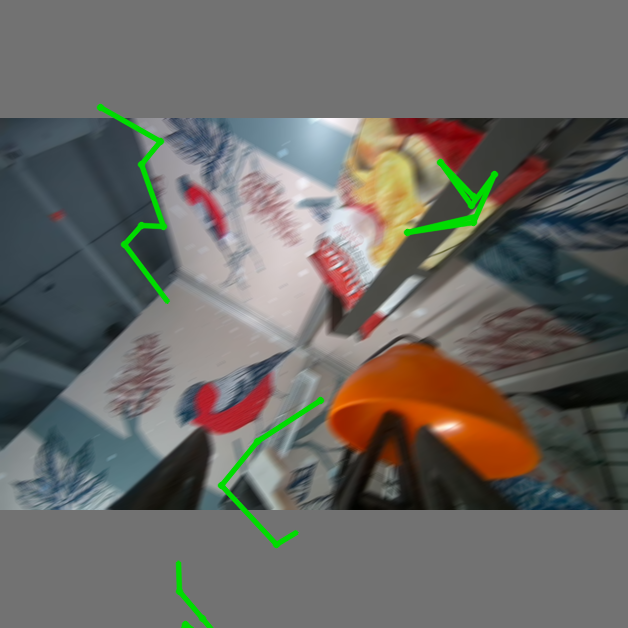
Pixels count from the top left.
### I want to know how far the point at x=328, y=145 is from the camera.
Around 34.6 cm.

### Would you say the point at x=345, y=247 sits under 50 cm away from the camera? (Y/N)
Y.

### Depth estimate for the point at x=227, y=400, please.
Close to 70.8 cm.

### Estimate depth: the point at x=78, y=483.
It's roughly 54.5 cm from the lens.

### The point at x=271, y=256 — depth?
The point at x=271, y=256 sits about 58.5 cm away.

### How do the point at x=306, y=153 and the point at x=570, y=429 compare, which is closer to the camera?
The point at x=570, y=429.

